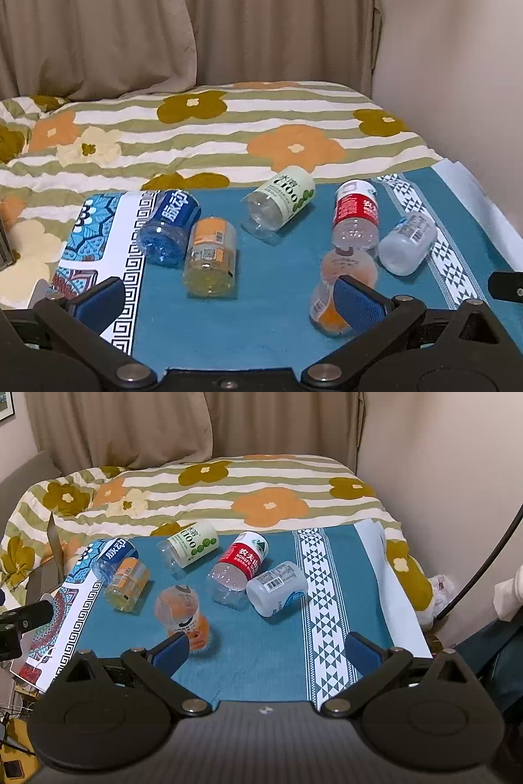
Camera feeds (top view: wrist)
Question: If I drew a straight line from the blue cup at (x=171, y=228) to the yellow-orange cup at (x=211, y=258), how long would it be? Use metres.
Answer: ~0.069 m.

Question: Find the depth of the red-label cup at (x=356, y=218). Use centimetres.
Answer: ~37.8 cm.

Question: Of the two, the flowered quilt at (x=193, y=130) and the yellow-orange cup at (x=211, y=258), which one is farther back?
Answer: The flowered quilt.

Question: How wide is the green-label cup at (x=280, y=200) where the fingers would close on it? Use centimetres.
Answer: ~6.0 cm.

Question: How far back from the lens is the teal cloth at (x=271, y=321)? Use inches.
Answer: ~13.5 in.

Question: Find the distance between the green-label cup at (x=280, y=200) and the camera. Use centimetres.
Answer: ~41.3 cm.

